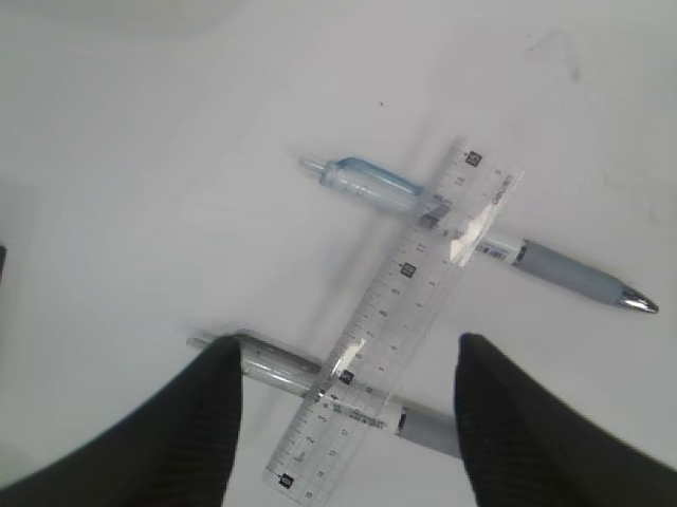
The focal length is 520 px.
[request] depth from camera for the ruler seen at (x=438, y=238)
In millimeters, please.
[reply] 204 mm
[request] Could you work out how far sideways the hand has to go to line up with the ruler? In millimeters, please.
[reply] Right by 36 mm
